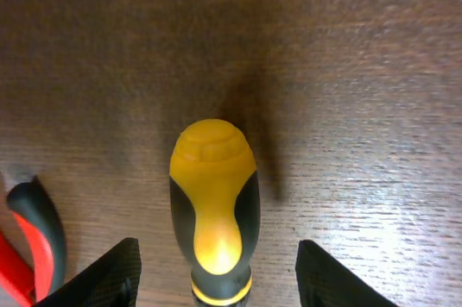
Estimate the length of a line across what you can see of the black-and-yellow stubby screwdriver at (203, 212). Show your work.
True size: about 2.7 cm
Endpoints: (172, 212), (259, 212)
Size in the image = 259 - 172 = 87 px
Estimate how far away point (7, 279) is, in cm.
14.1
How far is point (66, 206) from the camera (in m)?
0.130
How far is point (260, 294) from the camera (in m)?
0.133
